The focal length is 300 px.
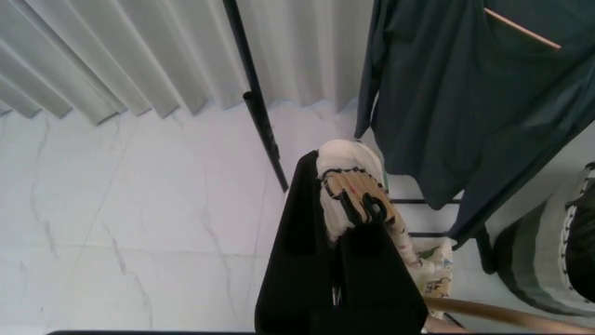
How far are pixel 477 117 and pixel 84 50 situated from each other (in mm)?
1520

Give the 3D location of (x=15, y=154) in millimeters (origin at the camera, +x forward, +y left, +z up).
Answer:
(1618, 1530, 83)

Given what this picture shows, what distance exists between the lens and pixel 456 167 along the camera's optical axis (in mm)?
708

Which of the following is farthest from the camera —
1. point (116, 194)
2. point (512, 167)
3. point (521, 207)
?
point (116, 194)

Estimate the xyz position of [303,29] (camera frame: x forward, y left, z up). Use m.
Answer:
(1.206, -0.029, 0.562)

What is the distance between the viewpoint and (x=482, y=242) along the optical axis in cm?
113.0

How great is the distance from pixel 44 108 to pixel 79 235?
0.817 m

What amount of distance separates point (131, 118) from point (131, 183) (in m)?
0.419

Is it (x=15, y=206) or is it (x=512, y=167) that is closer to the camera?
(x=512, y=167)

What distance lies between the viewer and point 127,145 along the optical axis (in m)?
1.562

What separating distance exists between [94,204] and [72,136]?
1.616 ft

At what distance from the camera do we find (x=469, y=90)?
1.767 ft

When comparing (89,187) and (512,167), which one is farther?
(89,187)

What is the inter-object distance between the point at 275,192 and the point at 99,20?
0.988 meters

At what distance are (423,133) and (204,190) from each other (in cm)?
100.0

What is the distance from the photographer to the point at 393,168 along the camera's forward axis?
0.925 metres

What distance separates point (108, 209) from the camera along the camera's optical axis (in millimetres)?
1389

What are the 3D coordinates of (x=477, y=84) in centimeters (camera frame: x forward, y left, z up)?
(51.8, -31.3, 14.7)

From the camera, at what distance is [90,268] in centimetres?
126.5

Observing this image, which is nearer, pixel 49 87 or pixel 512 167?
pixel 512 167

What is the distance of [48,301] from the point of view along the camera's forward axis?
1.215 meters

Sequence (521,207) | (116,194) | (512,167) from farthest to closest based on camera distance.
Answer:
(116,194), (521,207), (512,167)

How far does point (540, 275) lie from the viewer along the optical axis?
2.592 feet
